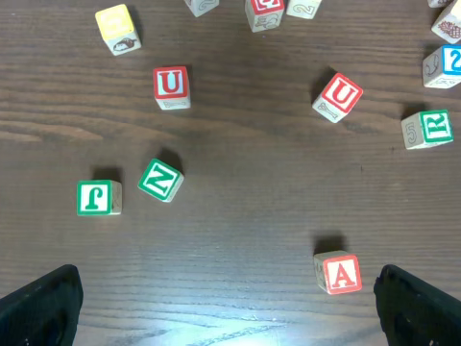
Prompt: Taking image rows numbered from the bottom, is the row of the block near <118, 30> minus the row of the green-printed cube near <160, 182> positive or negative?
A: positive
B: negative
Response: A: positive

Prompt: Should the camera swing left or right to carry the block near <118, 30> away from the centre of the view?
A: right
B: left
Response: A: right

